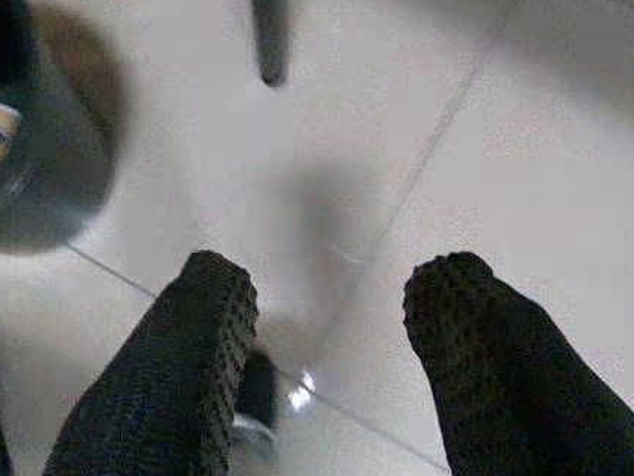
Depth to pixel <590, 284>, please.
64.1 centimetres from the camera.
Which is the closer of the two, pixel <461, 308> or pixel <399, 155>?
That's pixel <461, 308>.
How much is the distance from pixel <461, 308> to pixel <399, 155>?
It comes to 57.8 centimetres.
What depth does the camera see pixel <291, 191> at?
About 64.4 centimetres from the camera.
Tell me the distance from the camera to pixel <386, 119>.
Depth: 65.4 centimetres.
